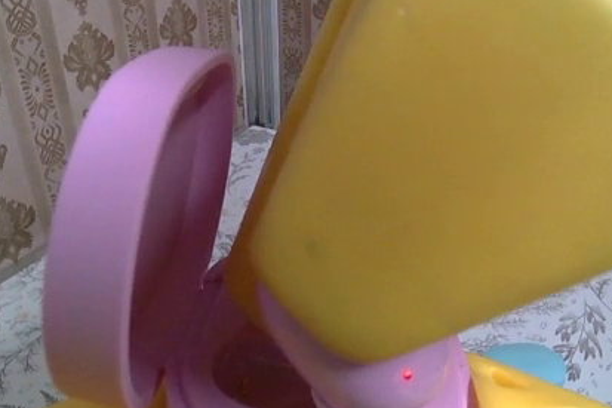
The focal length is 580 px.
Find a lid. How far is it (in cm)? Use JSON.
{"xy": [140, 205], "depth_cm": 4.9}
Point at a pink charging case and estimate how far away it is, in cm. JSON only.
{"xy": [175, 316], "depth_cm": 7.8}
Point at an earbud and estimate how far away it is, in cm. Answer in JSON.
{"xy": [372, 401], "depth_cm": 5.2}
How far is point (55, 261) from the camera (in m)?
0.049
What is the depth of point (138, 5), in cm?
65.3
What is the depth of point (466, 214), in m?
0.042
